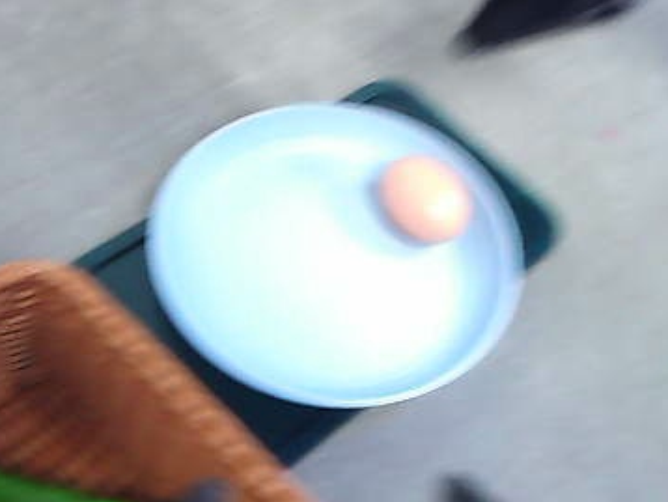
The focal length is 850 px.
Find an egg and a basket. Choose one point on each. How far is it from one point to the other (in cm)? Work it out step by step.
Egg: pixel (424, 196), depth ≈ 49.9 cm
Basket: pixel (43, 383), depth ≈ 43.0 cm
Difference in the image plane ≈ 22.4 cm
Depth difference = 49.9 - 43.0 = 6.9 cm
Straight-line distance = sqrt(difference in the image plane^2 + depth difference^2) = sqrt(22.4^2 + 6.9^2) = 23.4 cm
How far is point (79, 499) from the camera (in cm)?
37.6
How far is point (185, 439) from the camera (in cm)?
38.1
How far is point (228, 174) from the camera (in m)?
0.51
